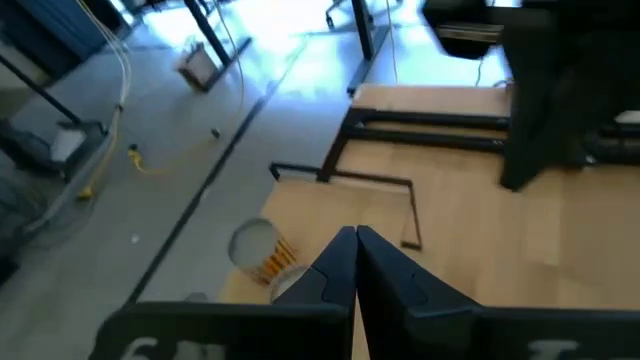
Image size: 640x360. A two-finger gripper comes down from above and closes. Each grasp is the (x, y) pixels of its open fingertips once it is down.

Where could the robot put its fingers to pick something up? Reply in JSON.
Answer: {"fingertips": [[237, 280], [288, 228]]}

